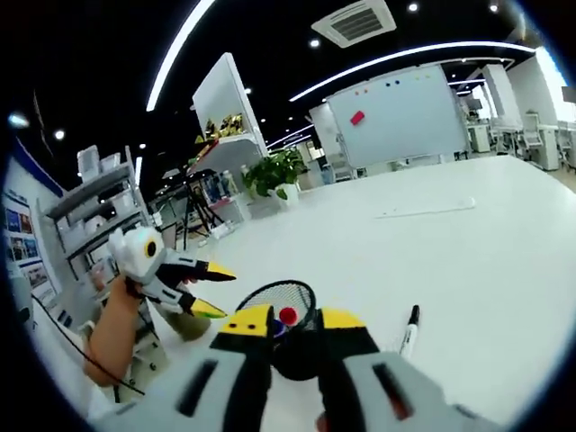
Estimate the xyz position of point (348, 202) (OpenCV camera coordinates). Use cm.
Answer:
(20.4, -5.0, 72.8)

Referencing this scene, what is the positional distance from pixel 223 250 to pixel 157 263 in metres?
0.511

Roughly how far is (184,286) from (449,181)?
2.753ft

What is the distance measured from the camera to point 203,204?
1138 mm

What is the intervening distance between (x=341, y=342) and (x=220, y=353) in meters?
0.048

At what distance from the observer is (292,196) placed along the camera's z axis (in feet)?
3.380

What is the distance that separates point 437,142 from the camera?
35.36 inches

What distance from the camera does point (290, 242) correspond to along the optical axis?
0.569m

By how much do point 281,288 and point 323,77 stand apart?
4.512 m

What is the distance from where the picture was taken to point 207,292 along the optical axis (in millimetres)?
434

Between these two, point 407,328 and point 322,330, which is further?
point 407,328

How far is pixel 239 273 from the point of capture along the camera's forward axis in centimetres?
48.4

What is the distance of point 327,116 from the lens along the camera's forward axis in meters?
4.556

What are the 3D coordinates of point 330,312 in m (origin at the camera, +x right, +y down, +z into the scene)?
(0.018, 0.052, 0.091)

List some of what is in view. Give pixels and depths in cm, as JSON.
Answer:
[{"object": "pen holder", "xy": [274, 297], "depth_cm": 20.4}, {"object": "potted plant", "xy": [279, 171], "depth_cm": 94.8}, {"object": "black marker", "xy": [409, 329], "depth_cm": 15.5}]

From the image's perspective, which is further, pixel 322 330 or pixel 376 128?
pixel 376 128

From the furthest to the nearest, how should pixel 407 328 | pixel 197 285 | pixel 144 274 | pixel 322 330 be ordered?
1. pixel 197 285
2. pixel 144 274
3. pixel 407 328
4. pixel 322 330

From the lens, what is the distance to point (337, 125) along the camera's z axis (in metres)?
1.258
